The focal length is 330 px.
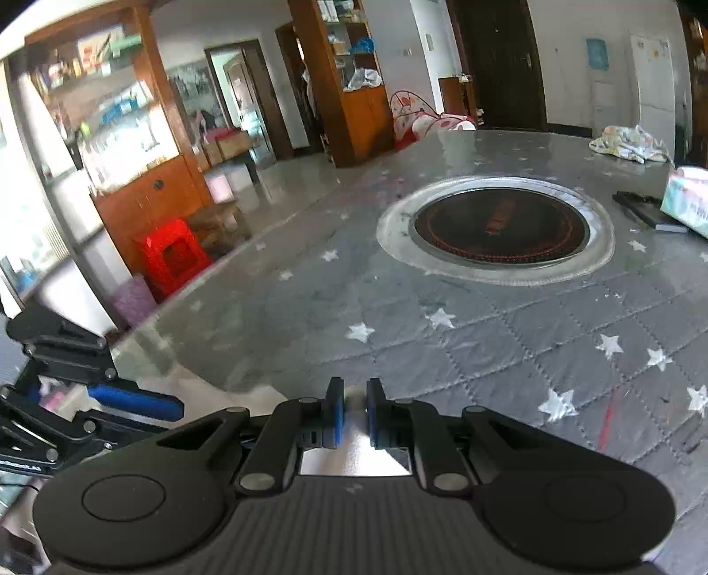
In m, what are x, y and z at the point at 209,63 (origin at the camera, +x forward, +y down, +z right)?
(3.113, -3.178, -1.892)

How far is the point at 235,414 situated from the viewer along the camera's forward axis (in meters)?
0.083

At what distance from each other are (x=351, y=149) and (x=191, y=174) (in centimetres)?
179.3

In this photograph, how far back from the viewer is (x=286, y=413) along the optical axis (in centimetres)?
8.9

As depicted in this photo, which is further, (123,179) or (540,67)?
(540,67)

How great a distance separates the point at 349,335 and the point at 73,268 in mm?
1717

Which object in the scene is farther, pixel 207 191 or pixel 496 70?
pixel 496 70

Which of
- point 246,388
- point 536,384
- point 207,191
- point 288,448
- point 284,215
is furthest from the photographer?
point 284,215

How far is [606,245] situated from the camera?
0.279 metres

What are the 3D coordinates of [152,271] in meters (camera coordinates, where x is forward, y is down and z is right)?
(1.555, -0.185, -1.103)

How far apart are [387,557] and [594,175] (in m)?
0.632

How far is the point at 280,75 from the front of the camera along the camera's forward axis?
12.260 feet

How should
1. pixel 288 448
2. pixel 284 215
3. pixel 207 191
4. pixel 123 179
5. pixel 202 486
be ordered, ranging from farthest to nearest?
pixel 284 215, pixel 207 191, pixel 123 179, pixel 288 448, pixel 202 486

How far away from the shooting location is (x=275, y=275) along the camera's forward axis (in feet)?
1.271

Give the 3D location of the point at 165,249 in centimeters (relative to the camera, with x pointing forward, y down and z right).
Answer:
(157.8, -31.0, -103.3)

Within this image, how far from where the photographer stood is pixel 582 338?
204 millimetres

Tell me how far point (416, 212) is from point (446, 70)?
3.886m

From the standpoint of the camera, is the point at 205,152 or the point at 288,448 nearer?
the point at 288,448

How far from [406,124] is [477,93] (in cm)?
133.3

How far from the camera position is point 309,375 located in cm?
24.8

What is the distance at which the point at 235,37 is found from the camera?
3160 millimetres

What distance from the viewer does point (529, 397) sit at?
7.24 inches

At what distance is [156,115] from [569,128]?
13.863ft
